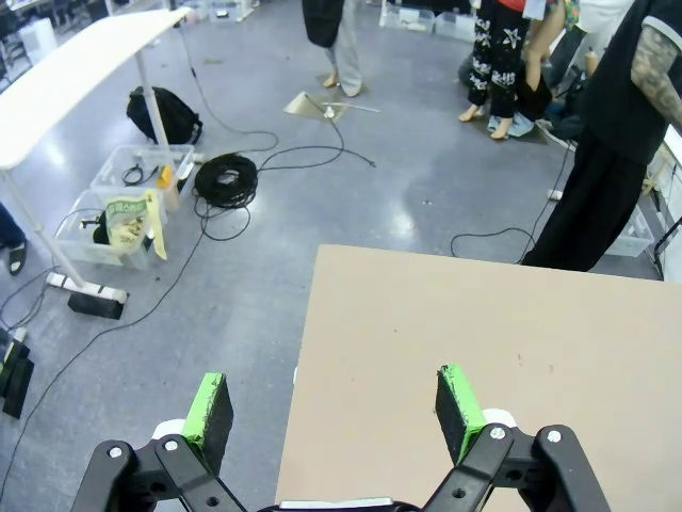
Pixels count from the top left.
Checking: how far is the tan table seen at [480, 341] from my camera right now?
[a] 1.5 meters
[b] 0.5 meters
[c] 0.9 meters
b
Relative to the camera, is the point at [38, 328] farther off than the point at [354, 459]?
[a] No
[b] Yes
b
How much distance separates the camera from the grey floor seen at [426, 204]?
[a] 2.0 meters
[b] 2.9 meters
[c] 1.3 meters
[d] 0.9 meters
a
Estimate how far the grey floor seen at [426, 204] lies from the point at [38, 328] in the physical scene.
[a] 2.2 meters
[b] 3.8 meters
a
